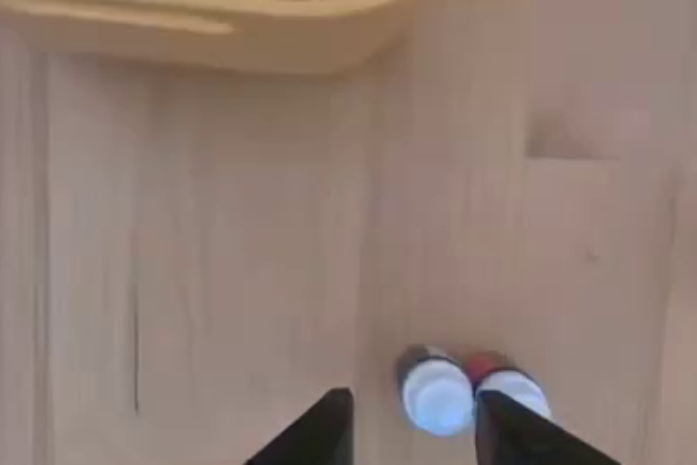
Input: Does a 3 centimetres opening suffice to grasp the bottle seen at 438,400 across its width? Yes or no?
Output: yes
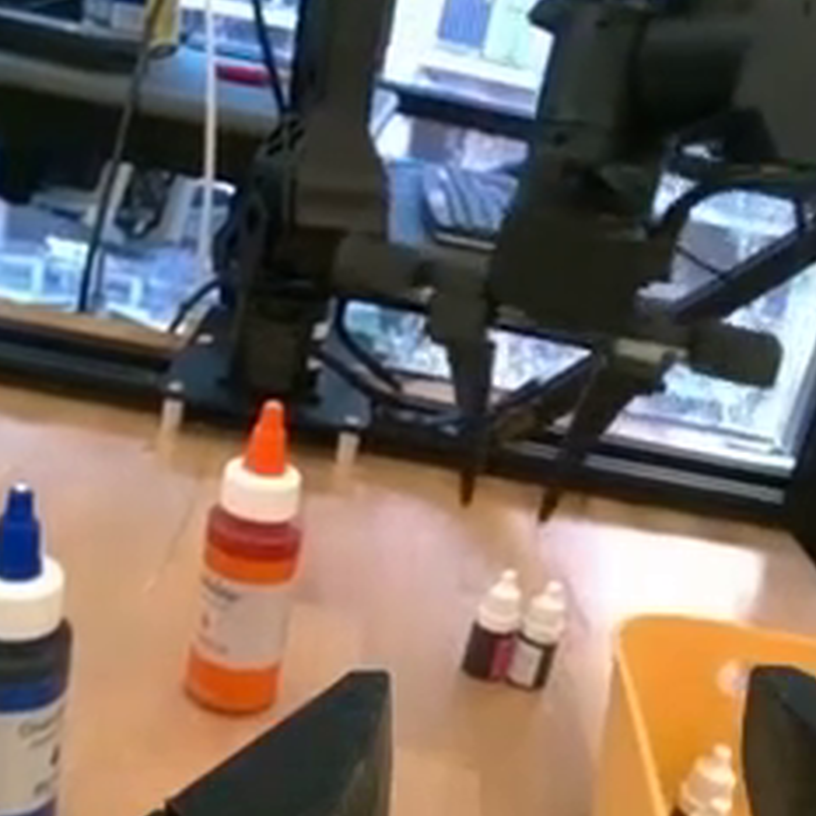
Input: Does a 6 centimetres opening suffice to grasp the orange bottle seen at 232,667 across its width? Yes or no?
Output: yes
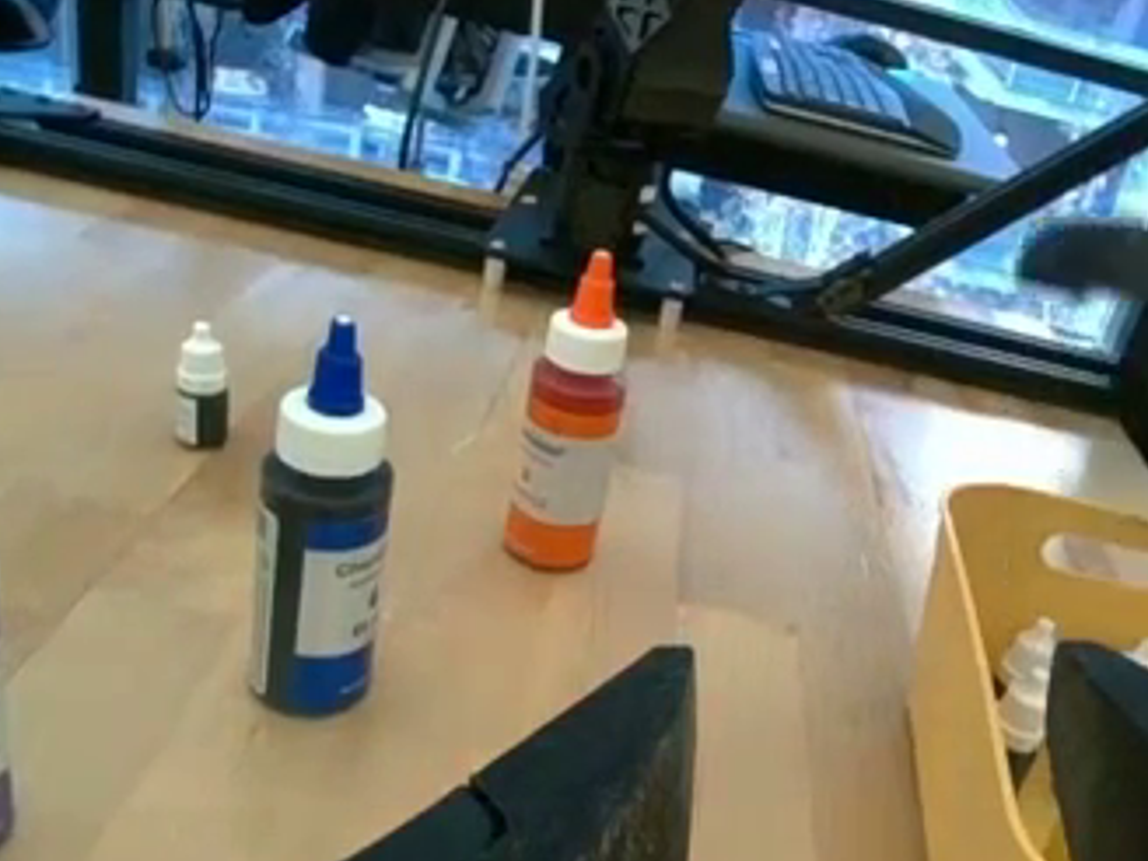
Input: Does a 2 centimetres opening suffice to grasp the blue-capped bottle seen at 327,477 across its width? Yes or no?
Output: no
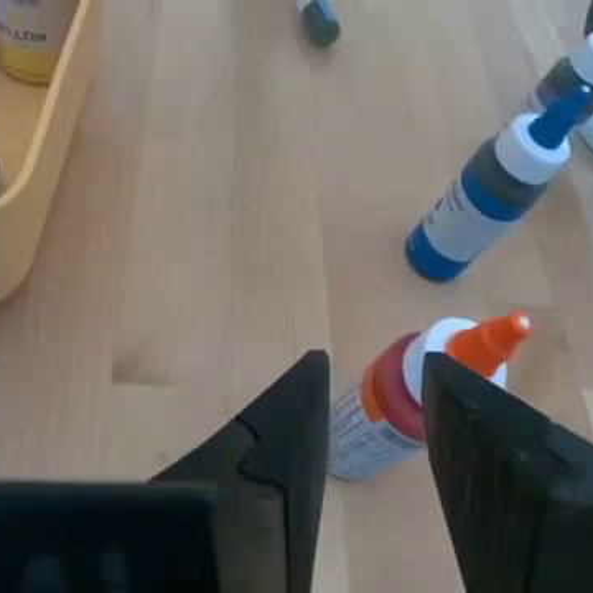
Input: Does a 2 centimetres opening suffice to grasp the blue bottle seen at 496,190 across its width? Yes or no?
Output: no
